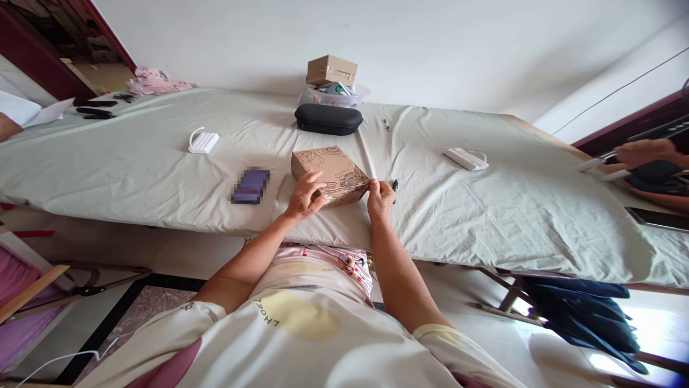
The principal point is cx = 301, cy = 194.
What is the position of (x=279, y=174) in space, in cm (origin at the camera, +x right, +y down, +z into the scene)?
(-7.3, -8.9, 55.6)

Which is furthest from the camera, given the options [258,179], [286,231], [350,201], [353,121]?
[353,121]

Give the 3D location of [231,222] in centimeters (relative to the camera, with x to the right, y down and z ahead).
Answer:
(-17.8, 9.2, 43.1)

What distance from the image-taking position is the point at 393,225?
1.456 ft

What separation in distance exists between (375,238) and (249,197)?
0.348 metres

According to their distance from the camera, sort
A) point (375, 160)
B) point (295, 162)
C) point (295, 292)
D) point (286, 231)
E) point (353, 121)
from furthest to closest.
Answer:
point (353, 121) > point (375, 160) > point (295, 162) > point (286, 231) > point (295, 292)

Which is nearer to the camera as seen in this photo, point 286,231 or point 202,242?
point 286,231

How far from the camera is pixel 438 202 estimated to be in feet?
1.674

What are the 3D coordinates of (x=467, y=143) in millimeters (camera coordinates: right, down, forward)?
(744, -305, 761)

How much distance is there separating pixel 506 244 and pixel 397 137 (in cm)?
61.0

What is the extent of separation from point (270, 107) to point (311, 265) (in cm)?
104.7

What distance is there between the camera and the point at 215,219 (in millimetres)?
438

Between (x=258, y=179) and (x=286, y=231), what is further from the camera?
(x=258, y=179)

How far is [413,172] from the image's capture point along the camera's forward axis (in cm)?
59.8

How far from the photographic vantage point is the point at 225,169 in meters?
0.564

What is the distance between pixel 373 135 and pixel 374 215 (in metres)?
0.561

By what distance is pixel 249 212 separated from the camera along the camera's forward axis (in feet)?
1.484

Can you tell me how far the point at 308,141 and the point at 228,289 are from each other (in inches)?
27.09

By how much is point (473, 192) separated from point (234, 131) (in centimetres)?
94.7

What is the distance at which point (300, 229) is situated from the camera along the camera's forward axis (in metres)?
0.425

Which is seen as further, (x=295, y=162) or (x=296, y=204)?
(x=295, y=162)

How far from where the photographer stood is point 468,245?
1.376 feet

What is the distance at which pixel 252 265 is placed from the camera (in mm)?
325
